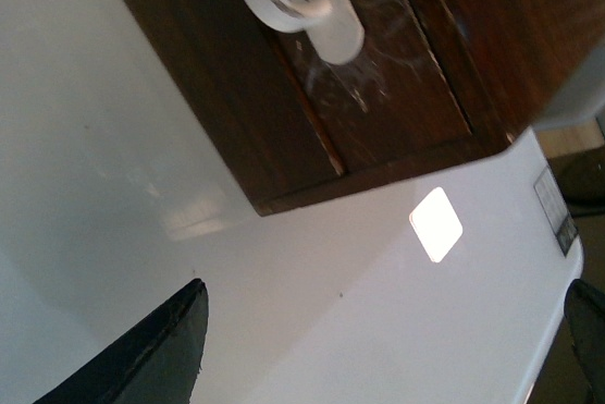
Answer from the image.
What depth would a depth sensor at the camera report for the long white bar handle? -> About 17.8 centimetres.
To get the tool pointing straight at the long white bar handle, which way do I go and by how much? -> Shift 2.1 centimetres left and 4.8 centimetres up.
